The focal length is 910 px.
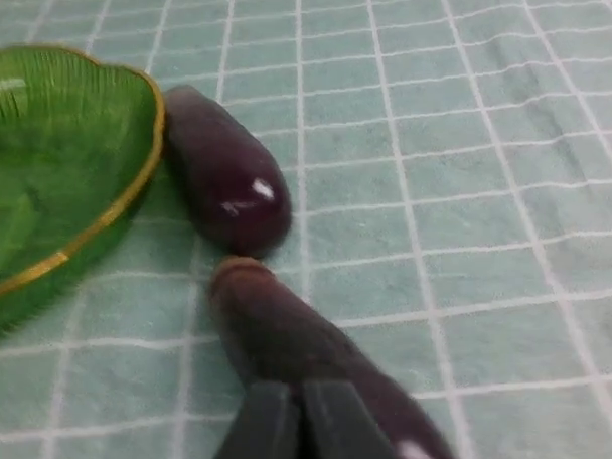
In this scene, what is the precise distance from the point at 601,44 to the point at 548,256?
8.02 inches

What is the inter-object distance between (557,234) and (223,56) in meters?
0.27

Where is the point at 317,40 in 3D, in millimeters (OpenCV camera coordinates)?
(7, -120, 579)

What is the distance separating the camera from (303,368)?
0.909 feet

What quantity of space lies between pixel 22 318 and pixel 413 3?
13.97 inches

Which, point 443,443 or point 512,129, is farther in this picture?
point 512,129

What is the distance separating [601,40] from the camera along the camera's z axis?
53.1 cm

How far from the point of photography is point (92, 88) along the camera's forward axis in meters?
0.49

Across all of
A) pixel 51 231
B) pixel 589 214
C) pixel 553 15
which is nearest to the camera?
pixel 589 214

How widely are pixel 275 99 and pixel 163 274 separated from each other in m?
0.16

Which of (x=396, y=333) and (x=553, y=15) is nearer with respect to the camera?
(x=396, y=333)

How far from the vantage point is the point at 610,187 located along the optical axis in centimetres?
40.8

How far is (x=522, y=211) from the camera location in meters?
0.40

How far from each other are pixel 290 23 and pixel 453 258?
280 mm

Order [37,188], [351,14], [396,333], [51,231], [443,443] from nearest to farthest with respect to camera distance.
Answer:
1. [443,443]
2. [396,333]
3. [51,231]
4. [37,188]
5. [351,14]

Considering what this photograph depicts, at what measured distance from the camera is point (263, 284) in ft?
1.09

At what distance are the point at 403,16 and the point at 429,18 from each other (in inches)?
0.71

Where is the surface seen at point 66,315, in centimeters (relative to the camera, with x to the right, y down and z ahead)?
(-9.9, 3.6, 37.5)

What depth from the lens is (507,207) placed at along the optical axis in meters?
0.40

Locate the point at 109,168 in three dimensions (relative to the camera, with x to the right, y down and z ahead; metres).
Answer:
(-0.100, -0.031, 0.462)

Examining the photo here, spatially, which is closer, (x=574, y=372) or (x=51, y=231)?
(x=574, y=372)

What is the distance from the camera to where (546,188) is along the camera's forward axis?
1.354 feet

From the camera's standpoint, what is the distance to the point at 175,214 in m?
0.43
